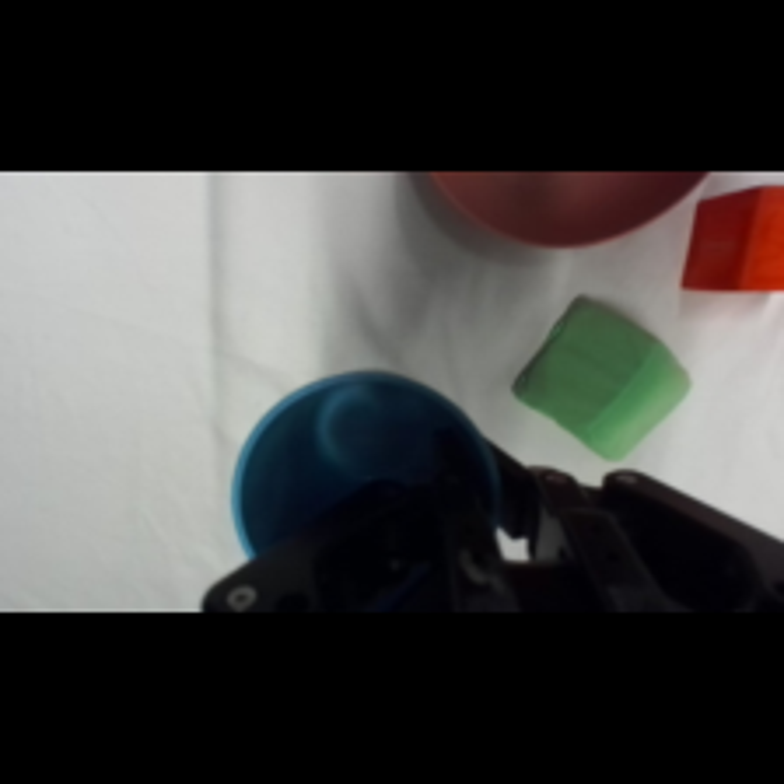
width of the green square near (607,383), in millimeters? ~95 mm
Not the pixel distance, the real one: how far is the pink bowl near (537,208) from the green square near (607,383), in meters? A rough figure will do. ~0.12 m
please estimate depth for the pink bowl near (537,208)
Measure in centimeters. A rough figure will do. ~27 cm
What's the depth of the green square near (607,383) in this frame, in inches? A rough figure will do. ~11 in
